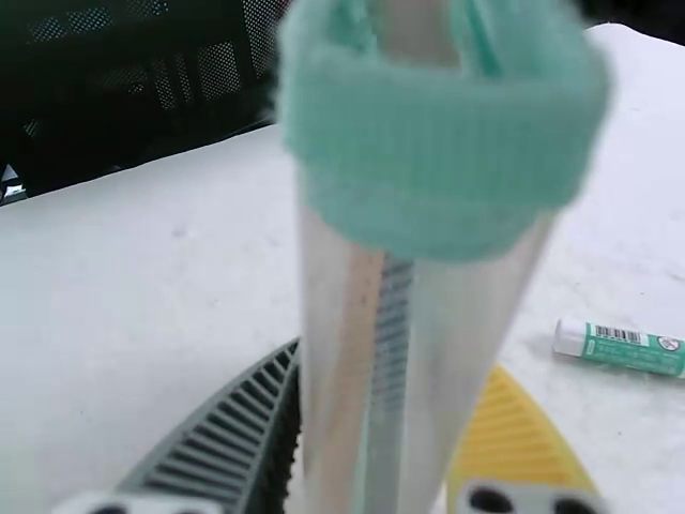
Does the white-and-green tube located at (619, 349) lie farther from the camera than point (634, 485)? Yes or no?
yes
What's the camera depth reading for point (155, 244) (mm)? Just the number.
387
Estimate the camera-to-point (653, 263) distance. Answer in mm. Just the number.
332
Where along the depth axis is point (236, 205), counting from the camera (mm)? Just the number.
419
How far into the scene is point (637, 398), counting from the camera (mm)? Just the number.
258
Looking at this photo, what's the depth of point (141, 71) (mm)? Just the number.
565
